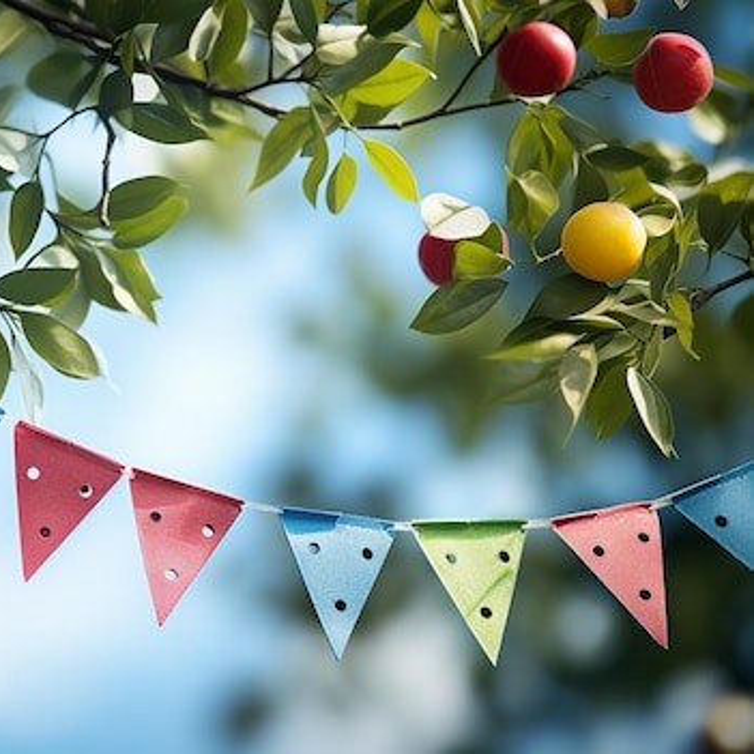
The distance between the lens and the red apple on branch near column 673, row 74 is 1.6 m.
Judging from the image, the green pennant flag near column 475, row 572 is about 0.1 m long.
